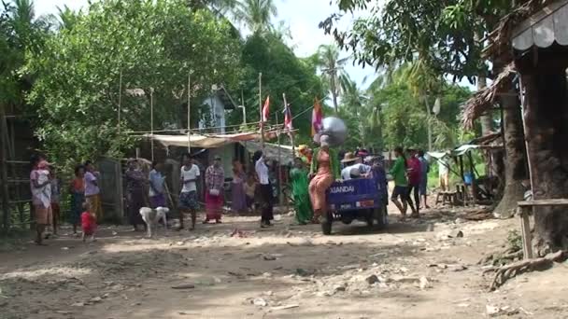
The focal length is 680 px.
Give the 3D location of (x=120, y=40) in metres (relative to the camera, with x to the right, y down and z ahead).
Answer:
(-5.45, -3.96, 22.45)

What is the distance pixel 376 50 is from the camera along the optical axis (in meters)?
13.7

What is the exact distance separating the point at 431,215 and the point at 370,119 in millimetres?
48999

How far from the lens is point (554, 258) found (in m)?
6.60

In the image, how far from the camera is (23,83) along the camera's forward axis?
877 inches

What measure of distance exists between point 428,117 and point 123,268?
36.8 m

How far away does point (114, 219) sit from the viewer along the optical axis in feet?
55.3

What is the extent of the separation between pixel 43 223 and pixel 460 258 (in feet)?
24.4

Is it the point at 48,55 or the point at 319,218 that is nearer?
the point at 319,218

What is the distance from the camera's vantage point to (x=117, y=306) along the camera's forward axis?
21.5 ft

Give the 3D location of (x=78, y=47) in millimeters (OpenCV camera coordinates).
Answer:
(-6748, -3705, 22219)

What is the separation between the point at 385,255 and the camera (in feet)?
30.1

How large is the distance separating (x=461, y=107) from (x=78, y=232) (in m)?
8.49

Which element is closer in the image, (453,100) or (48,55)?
(48,55)

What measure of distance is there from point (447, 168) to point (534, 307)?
61.1 ft

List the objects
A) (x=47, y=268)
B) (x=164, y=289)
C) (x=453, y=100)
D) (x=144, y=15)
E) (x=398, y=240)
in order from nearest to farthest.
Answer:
1. (x=164, y=289)
2. (x=47, y=268)
3. (x=398, y=240)
4. (x=144, y=15)
5. (x=453, y=100)

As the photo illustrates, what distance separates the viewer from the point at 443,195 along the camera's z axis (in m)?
21.3

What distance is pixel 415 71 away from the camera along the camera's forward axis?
1841 cm

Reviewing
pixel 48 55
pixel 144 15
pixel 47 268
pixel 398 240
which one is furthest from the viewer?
pixel 144 15

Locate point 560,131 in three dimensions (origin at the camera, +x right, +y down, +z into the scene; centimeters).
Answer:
(287, -30, 703)

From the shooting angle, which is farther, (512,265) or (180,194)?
(180,194)

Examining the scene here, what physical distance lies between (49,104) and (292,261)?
14.2 metres

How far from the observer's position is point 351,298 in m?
6.36
